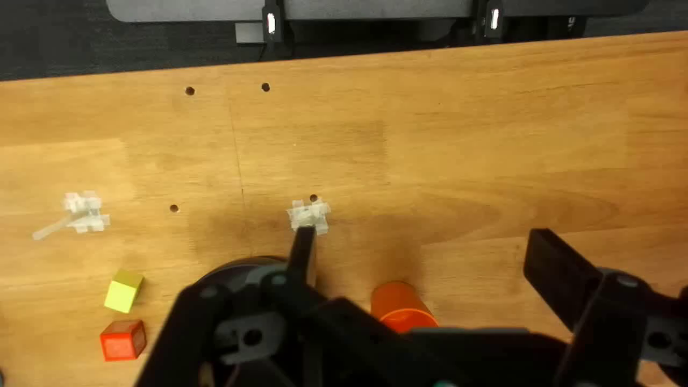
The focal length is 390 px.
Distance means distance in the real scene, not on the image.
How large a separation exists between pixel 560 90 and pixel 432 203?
18.2 cm

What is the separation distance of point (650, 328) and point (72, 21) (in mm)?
1485

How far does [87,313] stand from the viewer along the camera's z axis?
479mm

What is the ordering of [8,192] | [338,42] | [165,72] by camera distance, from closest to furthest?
[165,72]
[8,192]
[338,42]

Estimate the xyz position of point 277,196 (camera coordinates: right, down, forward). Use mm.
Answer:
(-78, 1, 449)

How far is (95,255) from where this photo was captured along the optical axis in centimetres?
46.0

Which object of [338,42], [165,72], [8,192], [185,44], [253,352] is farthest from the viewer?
[185,44]

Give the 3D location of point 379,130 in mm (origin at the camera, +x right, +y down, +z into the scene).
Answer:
(37, -72, 433)

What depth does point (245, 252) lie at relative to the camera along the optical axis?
0.47m

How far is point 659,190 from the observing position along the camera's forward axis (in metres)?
0.46

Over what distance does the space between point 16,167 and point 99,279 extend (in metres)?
0.15

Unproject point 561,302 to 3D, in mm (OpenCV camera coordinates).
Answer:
(73, 36, 135)

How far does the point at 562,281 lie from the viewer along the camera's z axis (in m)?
0.13

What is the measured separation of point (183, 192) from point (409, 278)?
0.28 m

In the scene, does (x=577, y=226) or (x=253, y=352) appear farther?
(x=577, y=226)

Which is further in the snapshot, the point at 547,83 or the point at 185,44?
the point at 185,44

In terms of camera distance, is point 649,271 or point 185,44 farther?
point 185,44

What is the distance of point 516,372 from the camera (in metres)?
0.08

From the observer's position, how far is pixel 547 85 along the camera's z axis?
426 millimetres

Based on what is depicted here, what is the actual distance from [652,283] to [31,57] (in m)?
1.59

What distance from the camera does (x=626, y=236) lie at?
1.553ft

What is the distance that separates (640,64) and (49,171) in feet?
2.14

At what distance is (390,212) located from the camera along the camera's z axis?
1.502 ft
